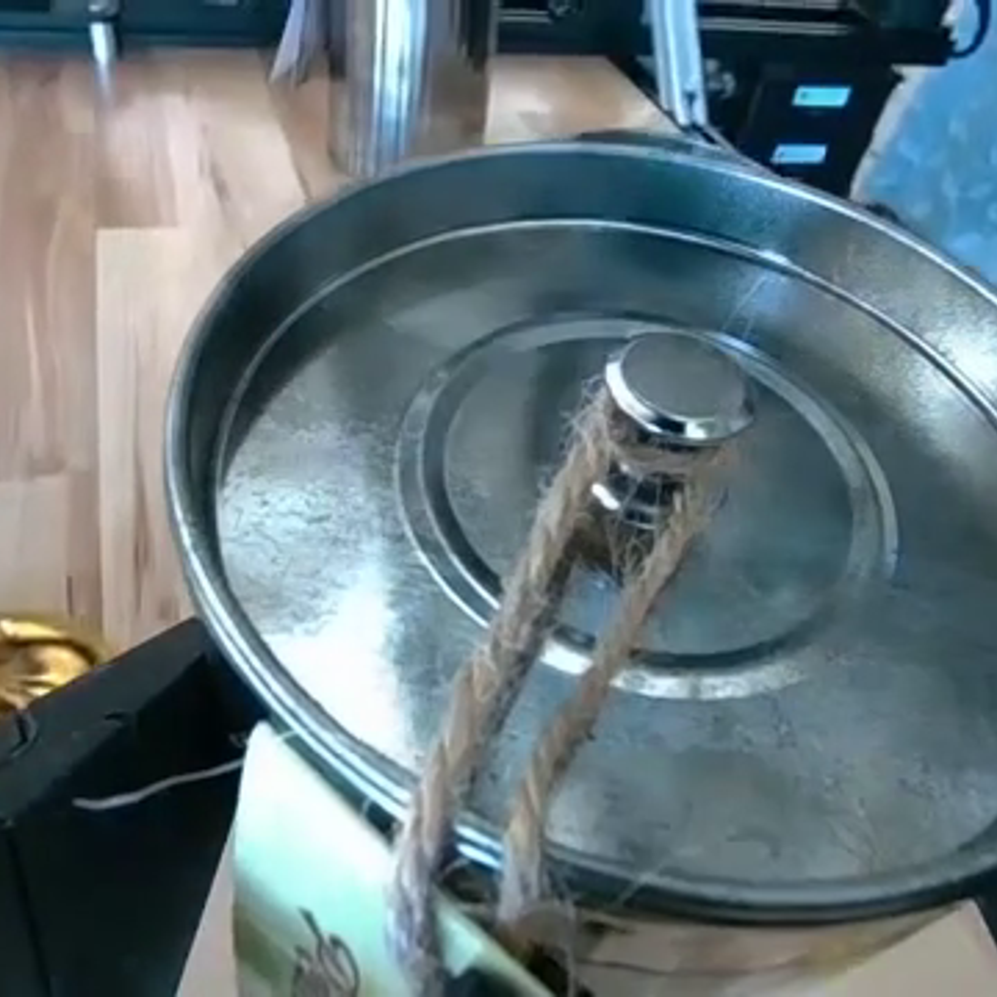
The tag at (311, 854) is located 4.6 cm from the end effector's fingertips.
